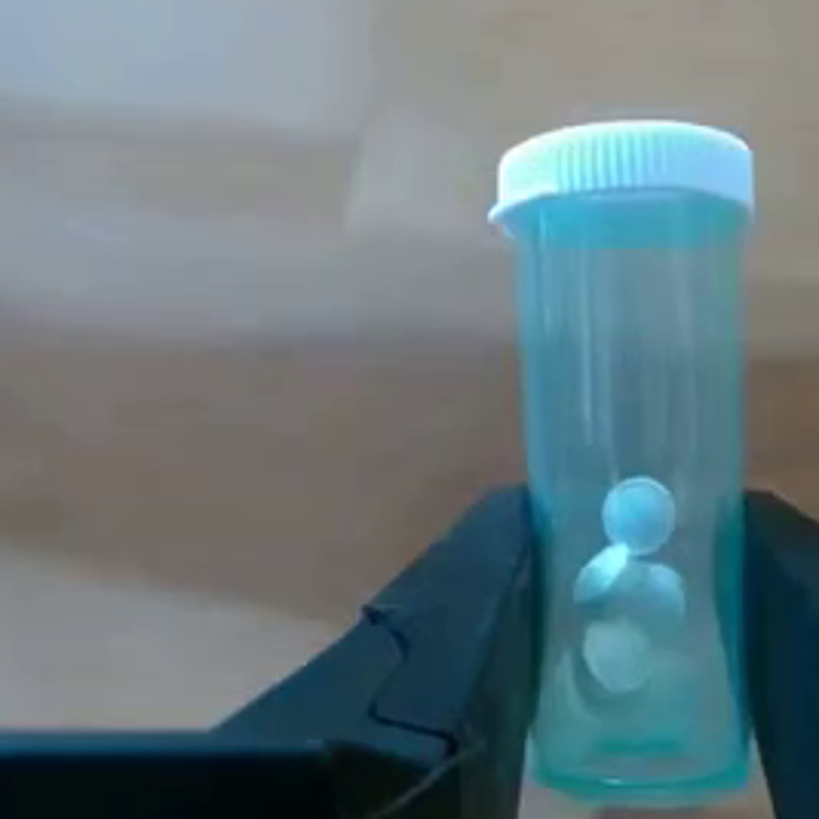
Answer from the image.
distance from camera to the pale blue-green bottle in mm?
99 mm
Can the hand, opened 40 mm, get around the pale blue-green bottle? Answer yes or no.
Yes
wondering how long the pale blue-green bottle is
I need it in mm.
66 mm
